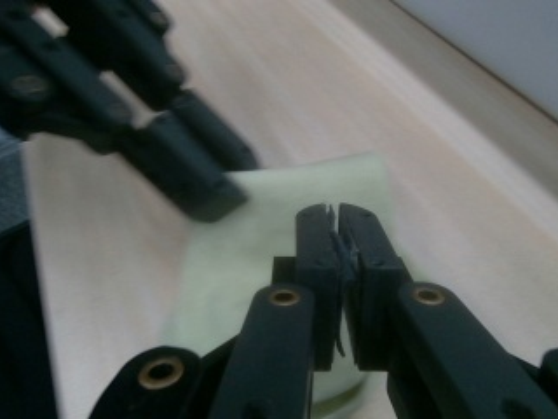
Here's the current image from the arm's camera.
**Find out if the surface at (156, 231) is farther than 0.07 meters from the camera**
Yes.

**Under 0.066 meters from the camera, the surface at (468, 254)?**
No.

**Farther one, the surface at (218, 198) or the surface at (269, 362)?**
The surface at (218, 198).

